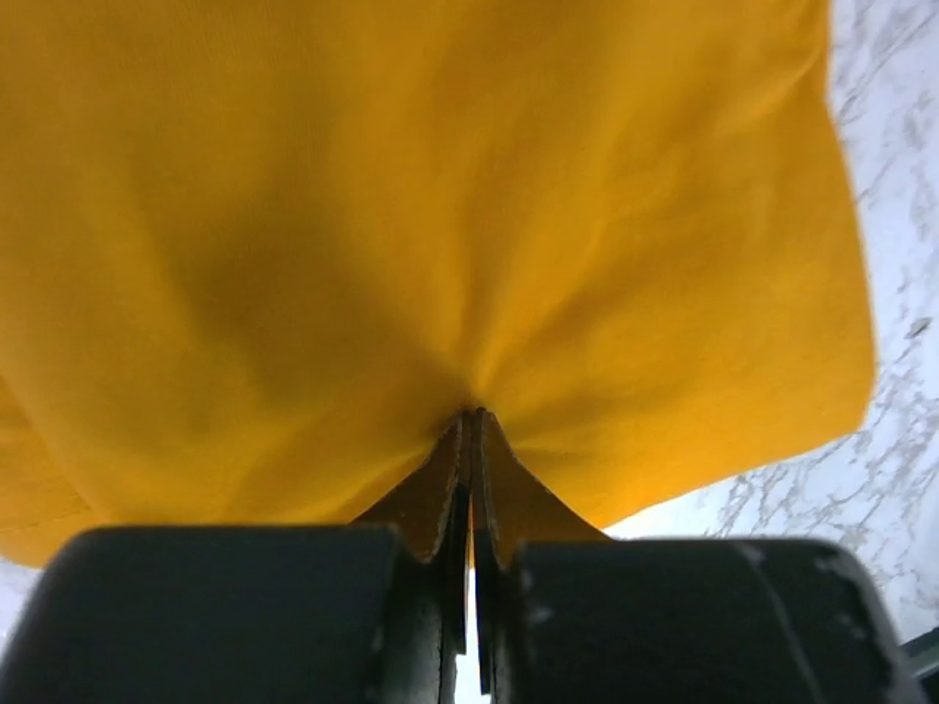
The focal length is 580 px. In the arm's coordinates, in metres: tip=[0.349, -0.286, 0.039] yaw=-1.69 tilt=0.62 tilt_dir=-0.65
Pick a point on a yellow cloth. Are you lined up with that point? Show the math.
Yellow cloth: at (304, 228)
Where the gripper would land if lowered vertically: (461, 412)
Gap right in the picture ≈ -0.035 m
Gap up in the picture ≈ 0.050 m
Picture right, in the arm's axes = (cos(yaw), sin(yaw)) = (cos(-1.69), sin(-1.69)) = (-0.119, -0.993)
Picture up, in the arm's axes = (-sin(yaw), cos(yaw)) = (0.993, -0.119)
Move = gap right × picture right + gap up × picture up = -0.035 × (-0.119, -0.993) + 0.050 × (0.993, -0.119) = (0.054, 0.029) m
New position = tip + move = (0.349, -0.286) + (0.054, 0.029) = (0.403, -0.257) m
Length of the move = √(0.054² + 0.029²) = 0.061 m
Lined up (within 0.02 m)? 0.061 ≥ 0.02, so no
